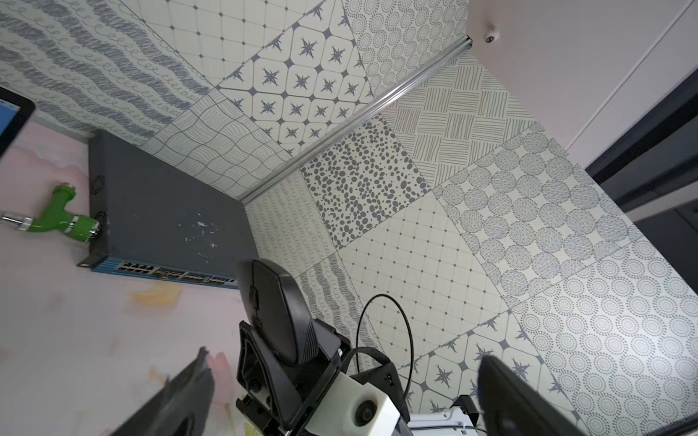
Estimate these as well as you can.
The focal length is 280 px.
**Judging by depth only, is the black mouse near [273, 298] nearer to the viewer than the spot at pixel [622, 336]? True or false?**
true

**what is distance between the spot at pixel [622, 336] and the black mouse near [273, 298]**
81.7 centimetres

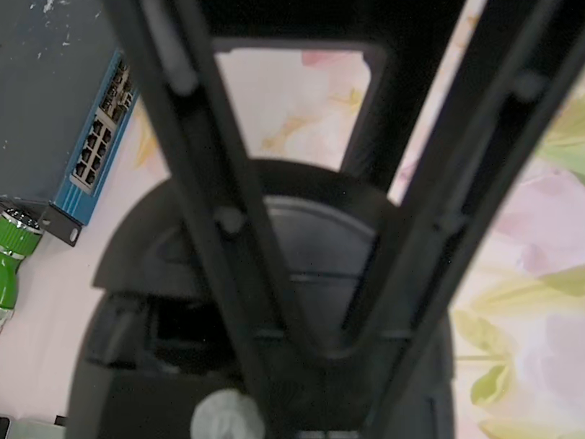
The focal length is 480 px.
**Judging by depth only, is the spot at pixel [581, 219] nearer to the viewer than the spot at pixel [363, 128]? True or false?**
false

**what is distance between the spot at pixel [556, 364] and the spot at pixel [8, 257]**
43.1 centimetres

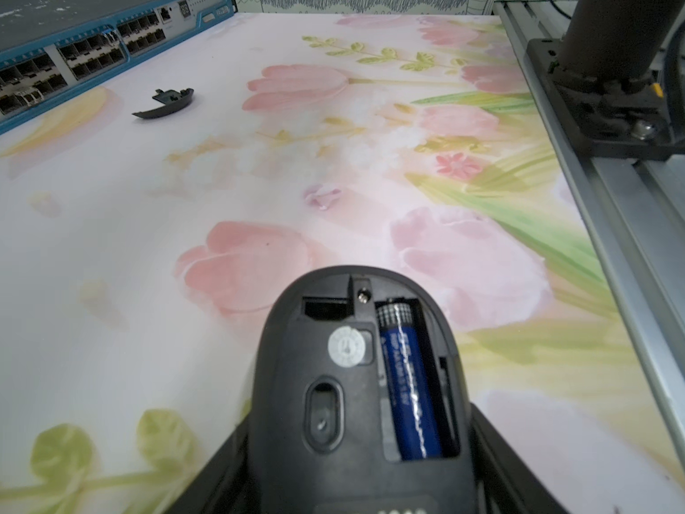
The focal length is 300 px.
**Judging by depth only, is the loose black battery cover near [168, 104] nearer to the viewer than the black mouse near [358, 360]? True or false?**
false

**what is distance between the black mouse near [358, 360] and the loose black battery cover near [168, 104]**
27.3 centimetres

